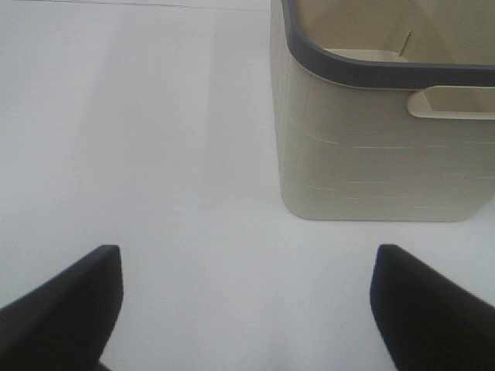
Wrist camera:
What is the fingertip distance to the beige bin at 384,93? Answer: It's 18.9 cm.
